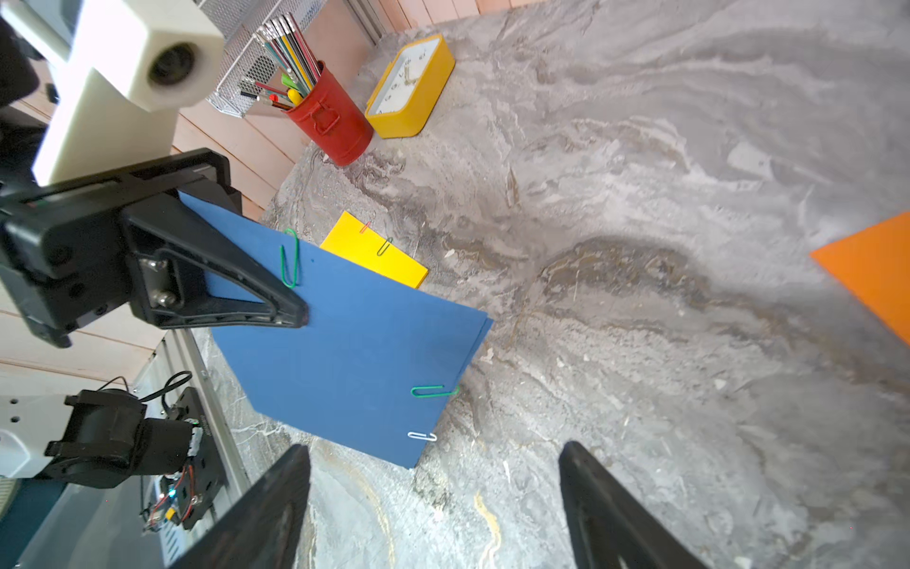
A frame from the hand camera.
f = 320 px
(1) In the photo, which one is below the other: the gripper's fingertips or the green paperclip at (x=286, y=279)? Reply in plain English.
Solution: The gripper's fingertips appear below the green paperclip at (x=286, y=279) in the photo.
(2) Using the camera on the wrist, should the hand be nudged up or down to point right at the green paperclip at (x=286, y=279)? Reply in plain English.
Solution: Head up to aim at the green paperclip at (x=286, y=279).
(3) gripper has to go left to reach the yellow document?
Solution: Yes.
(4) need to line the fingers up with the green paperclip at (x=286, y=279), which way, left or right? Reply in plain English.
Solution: Left, that's it.
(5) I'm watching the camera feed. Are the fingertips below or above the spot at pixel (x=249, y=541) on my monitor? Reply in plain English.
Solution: The fingertips appear above the spot at pixel (x=249, y=541) in the camera image.
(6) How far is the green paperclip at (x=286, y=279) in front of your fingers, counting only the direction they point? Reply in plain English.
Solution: I'd say 72 millimetres.
